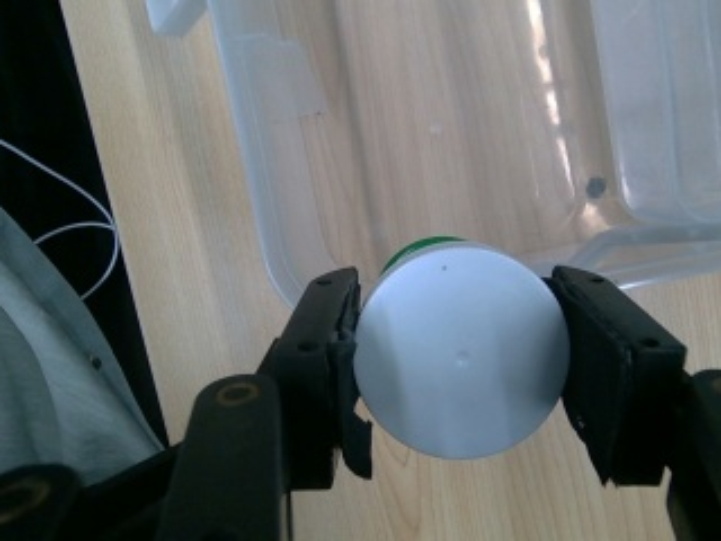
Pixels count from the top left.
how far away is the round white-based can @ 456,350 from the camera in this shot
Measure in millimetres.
approx. 84 millimetres
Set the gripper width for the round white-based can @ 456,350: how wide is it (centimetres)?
approx. 4 centimetres
